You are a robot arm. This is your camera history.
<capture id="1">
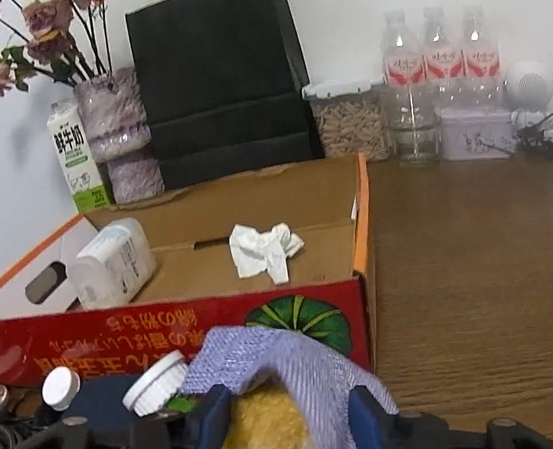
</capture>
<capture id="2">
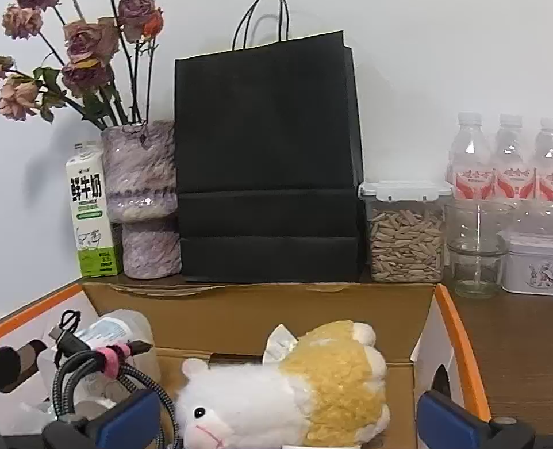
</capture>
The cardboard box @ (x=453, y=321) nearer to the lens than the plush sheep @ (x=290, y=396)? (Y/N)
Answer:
N
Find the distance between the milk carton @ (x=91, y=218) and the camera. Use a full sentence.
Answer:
Measured from the camera, the milk carton @ (x=91, y=218) is 67.9 centimeters away.
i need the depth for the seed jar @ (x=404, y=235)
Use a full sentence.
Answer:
The scene depth at the seed jar @ (x=404, y=235) is 52.4 centimeters.
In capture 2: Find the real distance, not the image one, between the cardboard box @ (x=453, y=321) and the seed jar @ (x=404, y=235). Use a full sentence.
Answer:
The distance from the cardboard box @ (x=453, y=321) to the seed jar @ (x=404, y=235) is 29.8 centimeters.
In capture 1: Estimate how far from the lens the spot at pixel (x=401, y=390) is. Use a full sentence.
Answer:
Relative to the camera, the spot at pixel (x=401, y=390) sits at a depth of 21.6 centimeters.
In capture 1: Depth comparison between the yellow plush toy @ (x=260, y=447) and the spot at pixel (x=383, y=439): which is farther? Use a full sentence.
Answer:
Seen from the camera, of the yellow plush toy @ (x=260, y=447) and the spot at pixel (x=383, y=439) the further one is the yellow plush toy @ (x=260, y=447).
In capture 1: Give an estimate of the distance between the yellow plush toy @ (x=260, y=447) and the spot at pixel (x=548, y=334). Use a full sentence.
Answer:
The yellow plush toy @ (x=260, y=447) and the spot at pixel (x=548, y=334) sit about 20.5 centimeters from each other.
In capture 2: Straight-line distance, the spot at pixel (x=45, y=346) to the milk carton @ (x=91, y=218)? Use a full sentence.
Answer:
The spot at pixel (x=45, y=346) and the milk carton @ (x=91, y=218) sit about 39.8 centimeters from each other.
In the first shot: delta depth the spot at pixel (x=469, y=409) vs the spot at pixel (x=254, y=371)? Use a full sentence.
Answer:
Subtracting the depth of the spot at pixel (x=254, y=371) from that of the spot at pixel (x=469, y=409) gives 5.5 centimeters.
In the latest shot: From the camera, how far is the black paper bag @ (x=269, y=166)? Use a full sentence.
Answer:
The black paper bag @ (x=269, y=166) appears at a camera distance of 56.0 centimeters.
